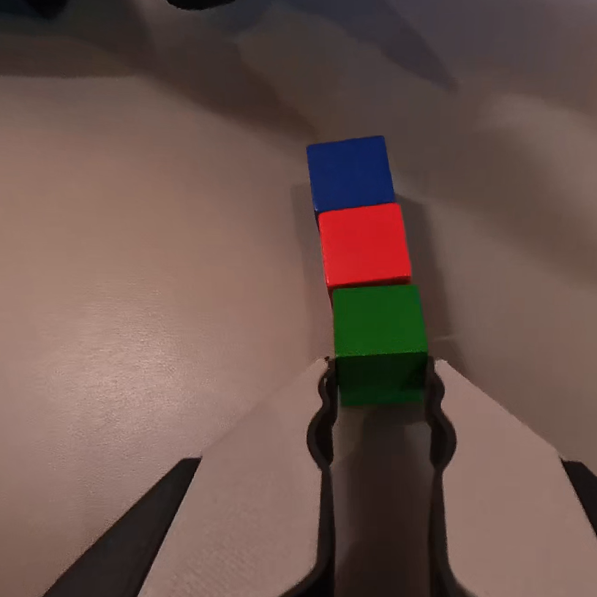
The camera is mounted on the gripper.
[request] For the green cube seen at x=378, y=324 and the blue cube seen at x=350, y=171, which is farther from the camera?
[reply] blue cube
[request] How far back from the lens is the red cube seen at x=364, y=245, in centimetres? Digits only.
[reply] 15.1
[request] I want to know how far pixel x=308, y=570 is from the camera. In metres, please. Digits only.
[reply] 0.066
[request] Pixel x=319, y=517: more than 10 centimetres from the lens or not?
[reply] No
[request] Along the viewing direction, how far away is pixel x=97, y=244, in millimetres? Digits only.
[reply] 202
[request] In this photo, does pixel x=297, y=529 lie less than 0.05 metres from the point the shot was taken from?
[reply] No
